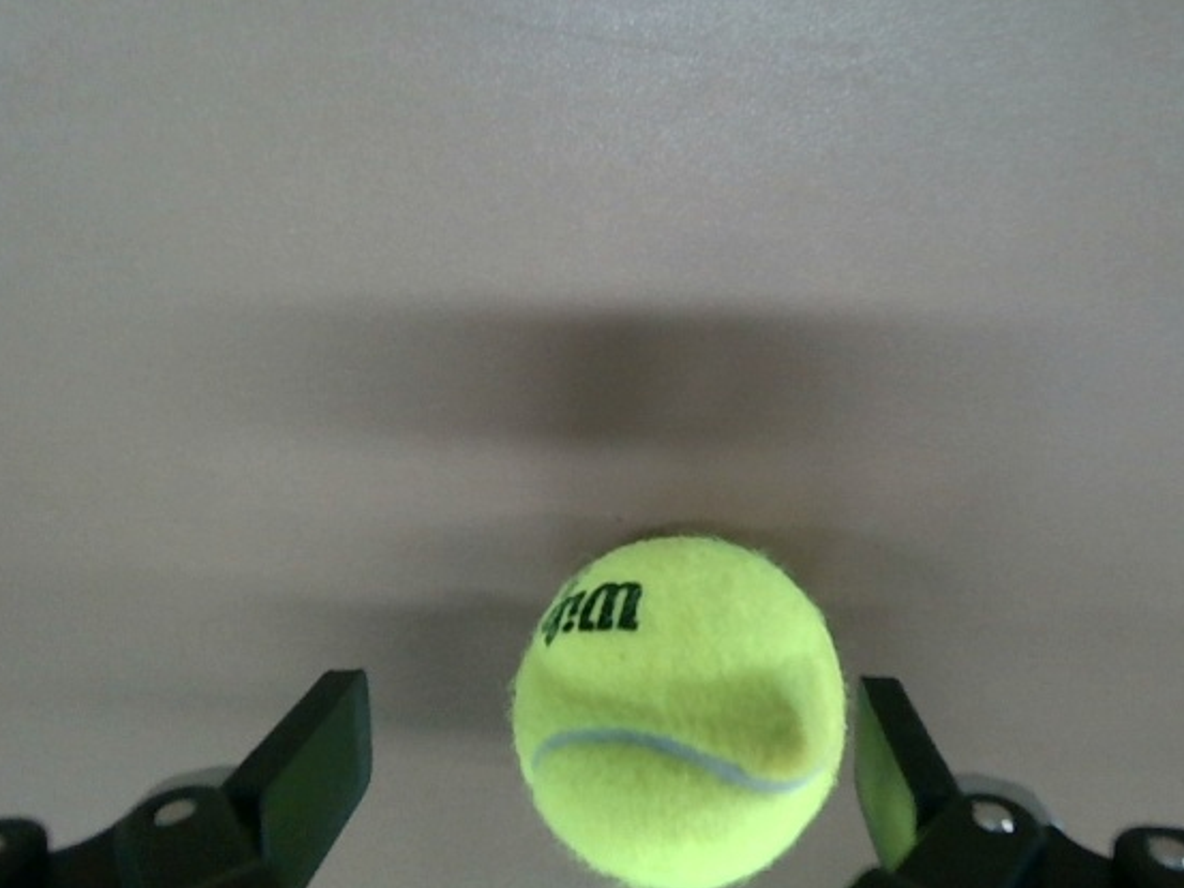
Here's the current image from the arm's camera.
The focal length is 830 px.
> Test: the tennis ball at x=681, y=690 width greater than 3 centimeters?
yes
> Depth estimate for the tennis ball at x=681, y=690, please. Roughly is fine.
The tennis ball at x=681, y=690 sits about 14 centimeters away.
